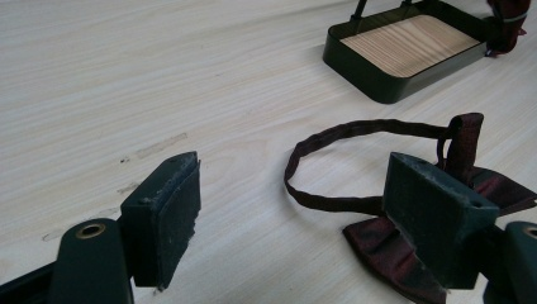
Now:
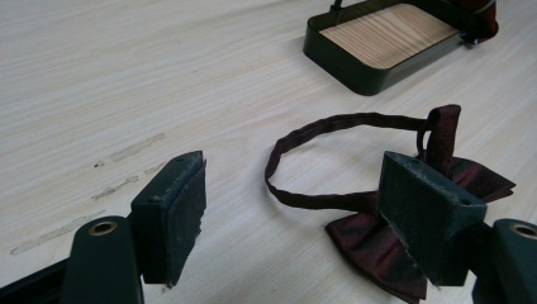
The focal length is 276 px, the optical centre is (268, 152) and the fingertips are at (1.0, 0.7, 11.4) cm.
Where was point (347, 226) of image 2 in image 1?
[365, 229]
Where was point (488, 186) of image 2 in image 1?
[510, 197]
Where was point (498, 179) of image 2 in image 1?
[521, 190]
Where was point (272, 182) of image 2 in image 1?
[291, 184]
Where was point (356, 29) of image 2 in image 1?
[376, 39]
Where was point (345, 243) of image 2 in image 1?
[362, 247]
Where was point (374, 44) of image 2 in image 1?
[393, 54]
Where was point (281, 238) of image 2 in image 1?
[299, 239]
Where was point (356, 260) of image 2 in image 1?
[374, 263]
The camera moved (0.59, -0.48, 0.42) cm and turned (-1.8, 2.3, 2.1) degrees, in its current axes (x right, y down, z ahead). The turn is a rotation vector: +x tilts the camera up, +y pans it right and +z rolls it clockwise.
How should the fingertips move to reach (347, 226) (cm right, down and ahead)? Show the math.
In image 1: (365, 229)
Lens distortion: small, but the parallax is too slight for a reliable depth
Depth by eye ≈ 16.6 cm
Right of the camera = (x - centre x) · depth / focal length = (347 - 268) · 16.6 / 276 = 4.8 cm
Down from the camera = (y - centre y) · depth / focal length = (226 - 152) · 16.6 / 276 = 4.5 cm
From the fingertips = (right, down, depth) - fingertips = (4.8, 4.5, 16.6) - (1.0, 0.7, 11.4) = (3.8, 3.8, 5.2) cm
Between the fingers? no
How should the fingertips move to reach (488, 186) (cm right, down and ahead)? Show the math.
In image 1: (510, 197)
Lens distortion: small
Without the rotation = (510, 197) rotated by (1.8, -2.3, -2.1) degrees = (491, 178)
Disparity in y = 178 - 186 = -8 px, too small to triangulate
Depth by eye ≈ 17.5 cm
Right of the camera ≈ 14.1 cm
Down from the camera ≈ 2.2 cm
From the fingertips = (right, down, depth) - fingertips = (14.1, 2.2, 17.5) - (1.0, 0.7, 11.4) = (13.1, 1.5, 6.1) cm
Between the fingers? no
